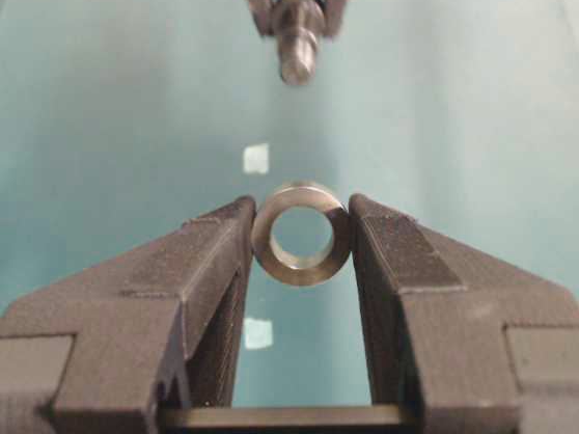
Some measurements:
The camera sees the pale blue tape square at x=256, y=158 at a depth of 305 millimetres.
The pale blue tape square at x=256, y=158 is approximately 12 millimetres in width.
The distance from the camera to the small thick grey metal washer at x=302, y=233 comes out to 290 millimetres.
